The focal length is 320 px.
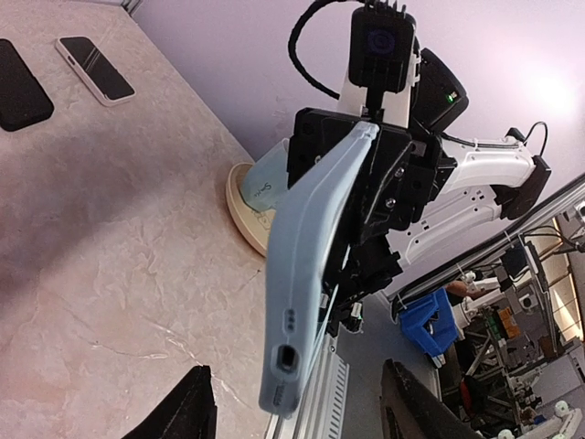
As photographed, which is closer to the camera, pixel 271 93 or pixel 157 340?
pixel 157 340

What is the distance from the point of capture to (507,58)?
1.694 ft

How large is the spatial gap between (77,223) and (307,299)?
0.972ft

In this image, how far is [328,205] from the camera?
0.07 meters

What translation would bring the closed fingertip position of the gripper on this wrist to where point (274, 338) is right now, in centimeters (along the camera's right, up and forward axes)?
(-0.6, 2.4, -2.5)

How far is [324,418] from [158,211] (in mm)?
346

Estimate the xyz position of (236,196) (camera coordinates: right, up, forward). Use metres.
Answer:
(-0.089, 0.037, 0.498)

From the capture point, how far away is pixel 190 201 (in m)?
0.42

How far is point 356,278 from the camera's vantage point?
1.712ft

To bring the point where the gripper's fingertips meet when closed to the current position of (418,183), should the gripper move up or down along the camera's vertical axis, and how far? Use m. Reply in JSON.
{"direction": "up", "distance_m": 0.075}

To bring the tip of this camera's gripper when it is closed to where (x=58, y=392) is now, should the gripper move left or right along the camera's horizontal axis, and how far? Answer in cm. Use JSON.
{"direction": "left", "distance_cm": 17.8}

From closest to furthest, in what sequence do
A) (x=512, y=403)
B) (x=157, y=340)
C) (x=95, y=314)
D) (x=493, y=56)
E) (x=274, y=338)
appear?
1. (x=274, y=338)
2. (x=95, y=314)
3. (x=157, y=340)
4. (x=493, y=56)
5. (x=512, y=403)

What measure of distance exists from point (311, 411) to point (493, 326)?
395.7 cm

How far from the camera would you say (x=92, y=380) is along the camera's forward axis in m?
0.20

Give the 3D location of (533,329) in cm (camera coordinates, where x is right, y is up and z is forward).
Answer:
(282.5, -128.9, 292.3)

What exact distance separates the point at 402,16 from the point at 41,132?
14.16 inches

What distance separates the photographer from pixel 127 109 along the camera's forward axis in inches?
16.23

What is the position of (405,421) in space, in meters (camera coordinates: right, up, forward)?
(0.029, -0.052, 0.069)

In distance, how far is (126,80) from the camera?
443mm

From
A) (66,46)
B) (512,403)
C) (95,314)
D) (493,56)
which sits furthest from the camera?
(512,403)

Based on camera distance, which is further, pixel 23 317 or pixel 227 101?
pixel 227 101

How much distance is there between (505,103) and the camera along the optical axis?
56.2cm

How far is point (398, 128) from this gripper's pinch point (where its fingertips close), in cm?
16.3

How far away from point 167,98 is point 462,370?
412.7 centimetres

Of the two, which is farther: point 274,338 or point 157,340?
point 157,340

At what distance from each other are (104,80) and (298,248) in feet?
1.53

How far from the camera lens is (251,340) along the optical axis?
37.3 cm
